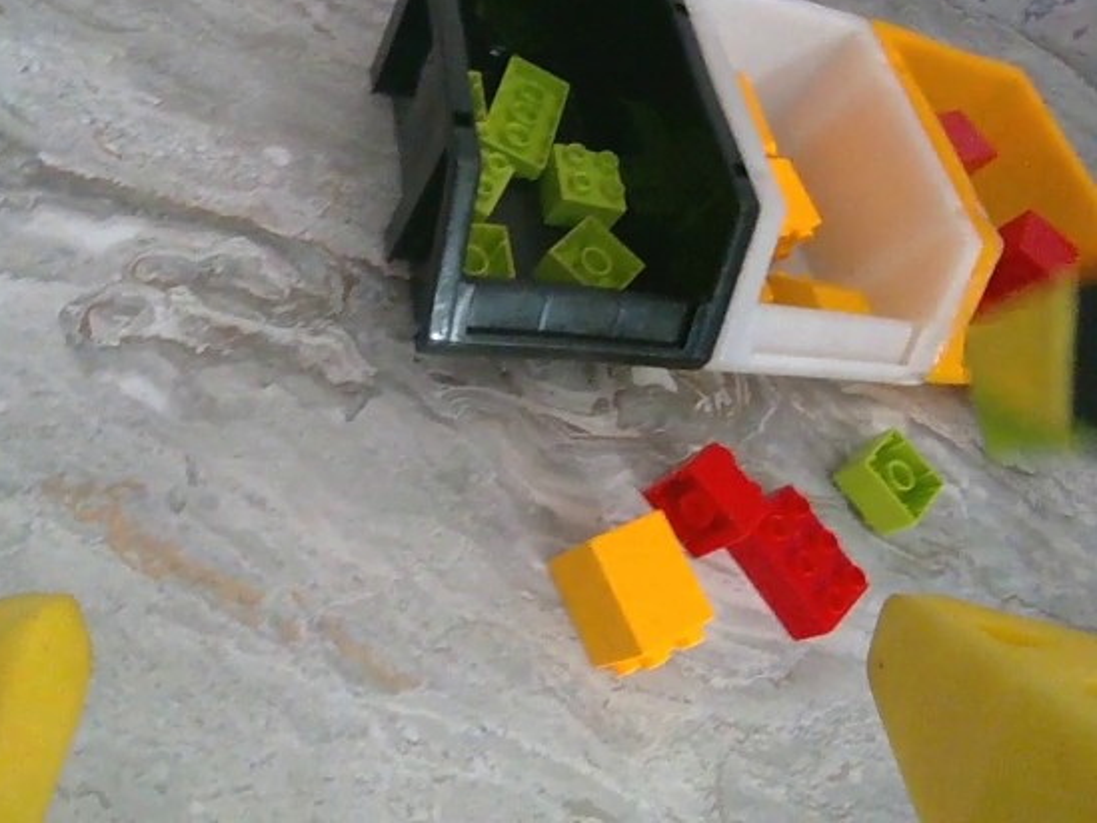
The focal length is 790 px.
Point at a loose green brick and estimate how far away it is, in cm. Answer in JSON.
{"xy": [886, 480], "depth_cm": 32.8}
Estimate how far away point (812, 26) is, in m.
0.38
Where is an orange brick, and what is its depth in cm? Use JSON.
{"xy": [632, 592], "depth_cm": 24.6}
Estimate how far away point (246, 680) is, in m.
0.22
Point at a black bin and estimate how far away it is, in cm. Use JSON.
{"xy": [568, 318], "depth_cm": 28.1}
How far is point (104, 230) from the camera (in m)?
0.27
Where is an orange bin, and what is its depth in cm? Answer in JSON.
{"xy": [1016, 104], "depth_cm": 42.9}
